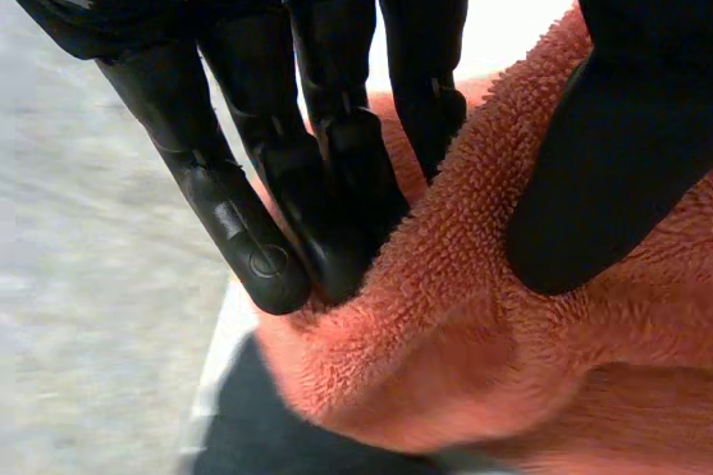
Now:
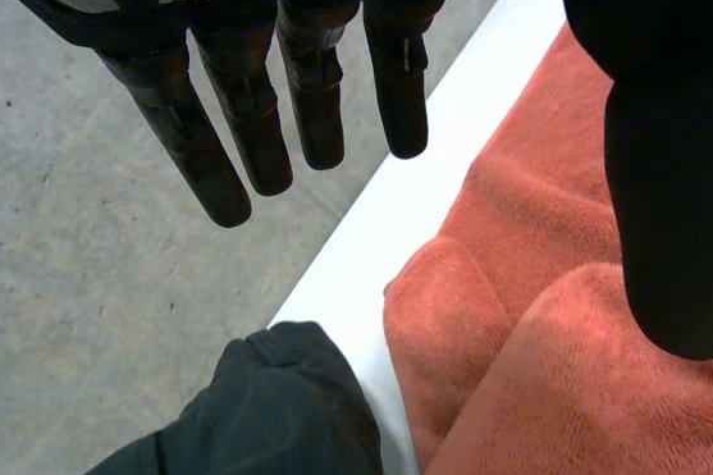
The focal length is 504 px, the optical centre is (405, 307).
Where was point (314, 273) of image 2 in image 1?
[228, 336]
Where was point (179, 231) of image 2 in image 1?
[40, 349]
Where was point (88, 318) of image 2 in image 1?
out of view
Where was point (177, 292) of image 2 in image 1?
[66, 423]
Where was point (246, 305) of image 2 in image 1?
[161, 403]
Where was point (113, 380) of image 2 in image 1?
out of view
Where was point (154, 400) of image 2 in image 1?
out of view
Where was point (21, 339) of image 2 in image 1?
out of view
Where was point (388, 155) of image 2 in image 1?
hidden
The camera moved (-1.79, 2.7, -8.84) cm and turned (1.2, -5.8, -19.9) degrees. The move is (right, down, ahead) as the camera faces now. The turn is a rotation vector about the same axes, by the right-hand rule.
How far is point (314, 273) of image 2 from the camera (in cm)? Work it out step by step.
In image 1: (228, 336)
Lens distortion: small
Corrected for the turn = (228, 336) rotated by (-1.2, 5.8, 19.9) degrees = (281, 294)
Parallax in x = 281 - 314 = -33 px
Pixels from centre = 281 - 405 = -124 px
Depth = (focal length * move right - pixels from centre * move ahead) / parallax = (504 * (-1.79) - (-124) * (-8.84)) / (-33) = (-902.16 - 1096.16) / (-33) = -1998.32 / (-33) = 60.6 cm
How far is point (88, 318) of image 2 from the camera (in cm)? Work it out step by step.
In image 1: out of view, so can't triangulate
Depth: about 50.0 cm
